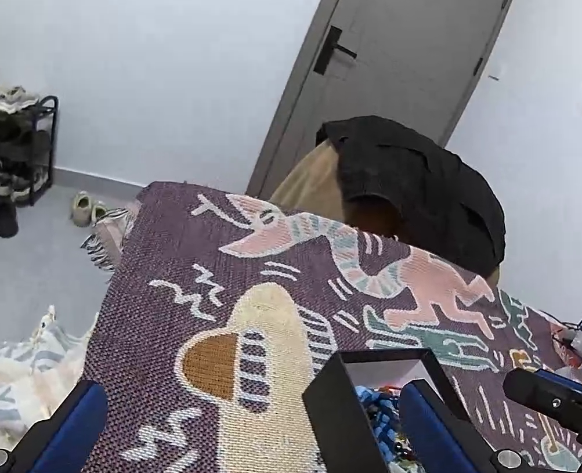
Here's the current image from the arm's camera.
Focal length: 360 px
What's the depth to pixel 441,8 in feet? A rough figure will do. Digits only.
4

What's the depth to pixel 175,161 in feet? A rough figure will do. Digits only.
5

What's the depth to pixel 506,126 in feet? A rough figure will do. Digits only.
4

